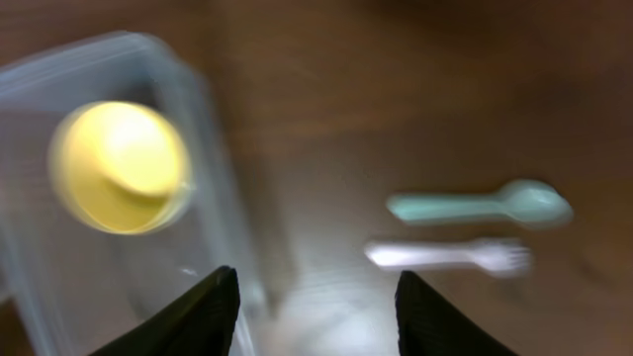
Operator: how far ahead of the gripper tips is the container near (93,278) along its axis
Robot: 21.8 cm
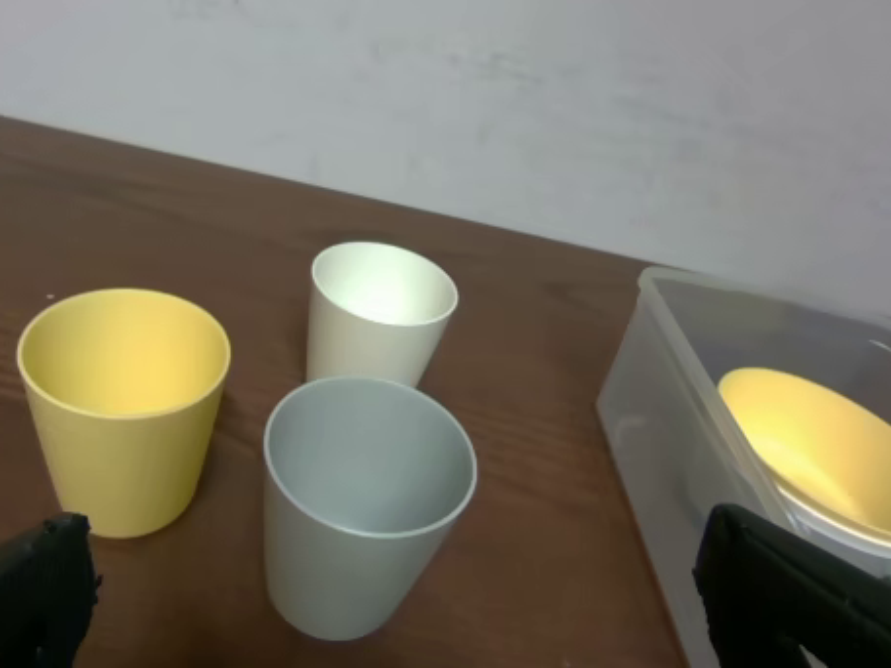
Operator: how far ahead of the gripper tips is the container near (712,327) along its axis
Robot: 26.7 cm
